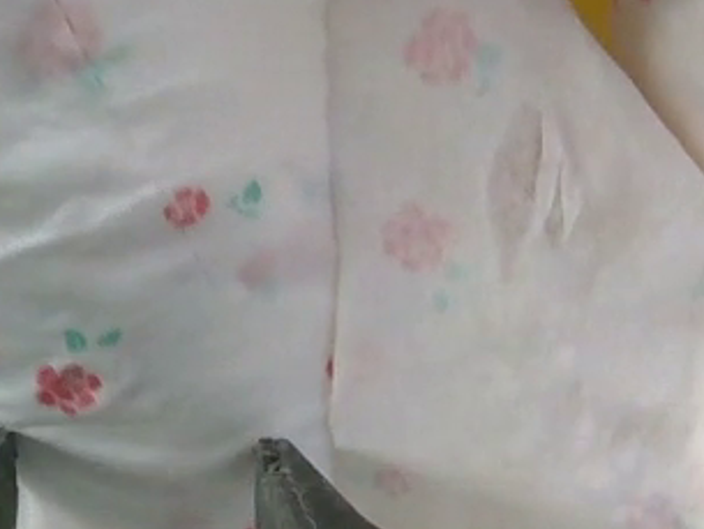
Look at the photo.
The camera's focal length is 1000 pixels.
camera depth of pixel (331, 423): 14.5 centimetres
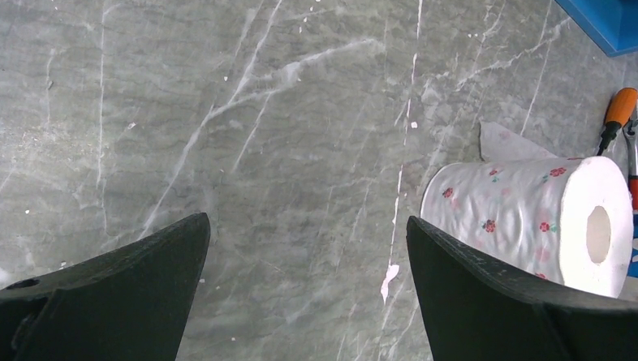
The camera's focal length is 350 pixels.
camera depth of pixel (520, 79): 38.8 centimetres
